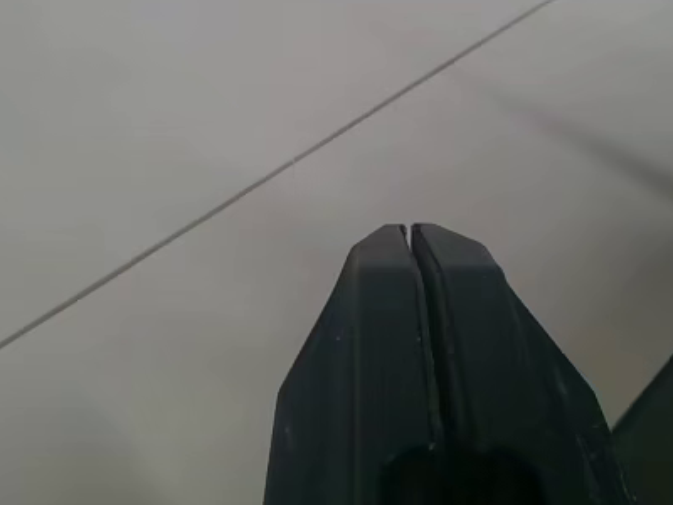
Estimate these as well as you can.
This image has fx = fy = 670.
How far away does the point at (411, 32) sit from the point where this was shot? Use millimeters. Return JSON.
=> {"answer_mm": 287}
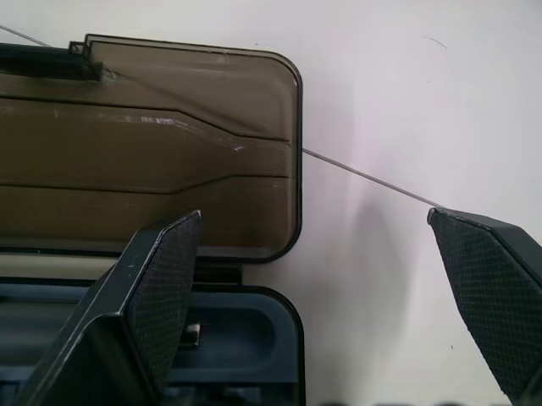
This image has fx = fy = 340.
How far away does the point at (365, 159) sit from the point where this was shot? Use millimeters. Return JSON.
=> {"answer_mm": 149}
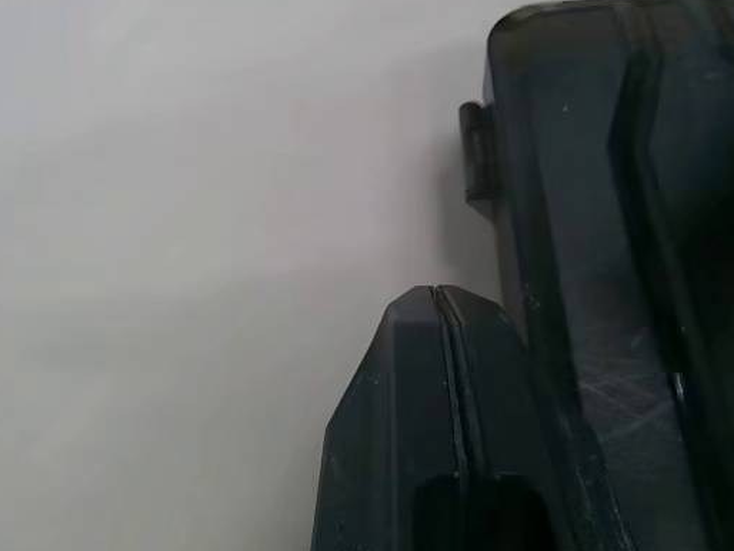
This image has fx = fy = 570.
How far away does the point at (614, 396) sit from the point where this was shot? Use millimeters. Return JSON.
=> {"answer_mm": 78}
